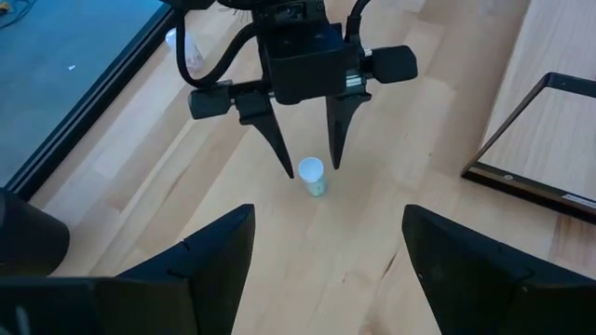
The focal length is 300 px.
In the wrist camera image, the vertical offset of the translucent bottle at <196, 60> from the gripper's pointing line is 5.6 centimeters up.
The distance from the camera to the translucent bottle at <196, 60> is 47.6 centimeters.
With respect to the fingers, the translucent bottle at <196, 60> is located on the left.
